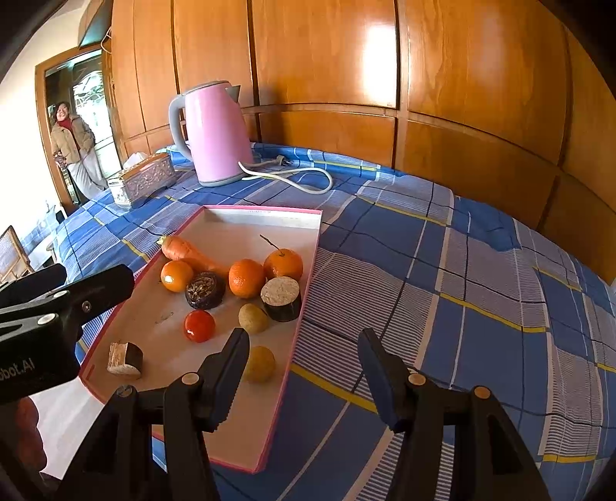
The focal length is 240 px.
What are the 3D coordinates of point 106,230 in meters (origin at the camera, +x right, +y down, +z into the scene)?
(-0.455, -0.089, 0.404)

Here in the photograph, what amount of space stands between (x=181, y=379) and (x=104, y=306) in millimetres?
53

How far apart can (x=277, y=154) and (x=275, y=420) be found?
0.611 metres

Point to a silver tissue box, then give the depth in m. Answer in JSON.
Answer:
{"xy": [143, 179], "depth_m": 0.468}

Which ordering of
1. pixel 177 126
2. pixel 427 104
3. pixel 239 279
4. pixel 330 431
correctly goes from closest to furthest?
pixel 330 431
pixel 239 279
pixel 427 104
pixel 177 126

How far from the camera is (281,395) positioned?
0.139 meters

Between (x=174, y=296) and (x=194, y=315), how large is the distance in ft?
0.222

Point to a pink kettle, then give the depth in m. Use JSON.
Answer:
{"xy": [214, 133], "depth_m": 0.421}

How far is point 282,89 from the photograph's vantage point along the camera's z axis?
0.475 metres

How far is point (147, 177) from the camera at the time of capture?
479mm

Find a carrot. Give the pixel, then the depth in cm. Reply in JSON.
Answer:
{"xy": [181, 249], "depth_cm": 24.8}

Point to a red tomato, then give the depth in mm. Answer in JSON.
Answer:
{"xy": [199, 326], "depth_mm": 187}

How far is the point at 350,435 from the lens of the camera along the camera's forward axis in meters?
0.138

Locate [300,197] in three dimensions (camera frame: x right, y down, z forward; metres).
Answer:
(-0.004, -0.128, 0.414)

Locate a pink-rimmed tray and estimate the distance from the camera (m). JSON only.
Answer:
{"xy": [266, 211], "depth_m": 0.326}

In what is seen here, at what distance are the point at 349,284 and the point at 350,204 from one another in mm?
178

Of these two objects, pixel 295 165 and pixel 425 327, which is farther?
pixel 295 165

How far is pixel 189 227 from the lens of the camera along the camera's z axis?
1.025 ft

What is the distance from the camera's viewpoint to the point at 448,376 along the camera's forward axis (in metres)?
0.165

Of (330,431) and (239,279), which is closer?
(330,431)

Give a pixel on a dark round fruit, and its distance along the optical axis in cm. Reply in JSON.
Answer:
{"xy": [205, 290], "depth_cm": 21.7}

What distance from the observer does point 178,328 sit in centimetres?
20.9

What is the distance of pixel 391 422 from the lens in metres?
0.063
